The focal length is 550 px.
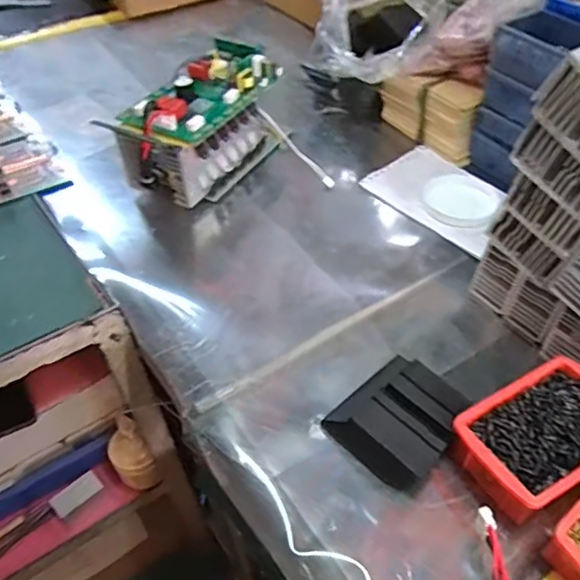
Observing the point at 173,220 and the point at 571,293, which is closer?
the point at 571,293

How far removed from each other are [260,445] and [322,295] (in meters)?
0.20

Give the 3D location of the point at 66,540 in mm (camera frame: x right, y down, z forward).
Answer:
(-340, 384, 844)

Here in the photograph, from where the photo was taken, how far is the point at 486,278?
60.8 cm

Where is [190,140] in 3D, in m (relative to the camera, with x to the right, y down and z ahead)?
(-0.118, -0.178, 0.685)

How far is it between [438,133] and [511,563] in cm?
58.8

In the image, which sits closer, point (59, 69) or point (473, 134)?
point (473, 134)

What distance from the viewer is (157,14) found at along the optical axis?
1.13m

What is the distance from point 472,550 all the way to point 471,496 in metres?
0.05

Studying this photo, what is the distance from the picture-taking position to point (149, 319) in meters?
0.61

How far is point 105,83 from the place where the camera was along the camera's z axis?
3.314ft

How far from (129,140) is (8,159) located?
216 mm

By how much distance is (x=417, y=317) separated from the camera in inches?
24.27

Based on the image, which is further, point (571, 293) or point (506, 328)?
point (506, 328)

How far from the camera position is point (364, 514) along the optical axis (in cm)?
45.7

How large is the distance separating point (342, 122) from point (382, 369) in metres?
0.50

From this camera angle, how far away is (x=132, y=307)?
2.034 feet

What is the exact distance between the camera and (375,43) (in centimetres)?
83.7

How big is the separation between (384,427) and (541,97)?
29.2cm

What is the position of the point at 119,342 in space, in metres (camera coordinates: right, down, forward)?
(-0.197, 0.062, 0.654)

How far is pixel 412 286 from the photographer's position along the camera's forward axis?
0.65m

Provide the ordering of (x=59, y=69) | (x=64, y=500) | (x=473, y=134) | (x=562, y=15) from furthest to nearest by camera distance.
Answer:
1. (x=59, y=69)
2. (x=64, y=500)
3. (x=473, y=134)
4. (x=562, y=15)

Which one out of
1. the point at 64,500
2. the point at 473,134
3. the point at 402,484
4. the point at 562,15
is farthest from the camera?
the point at 64,500
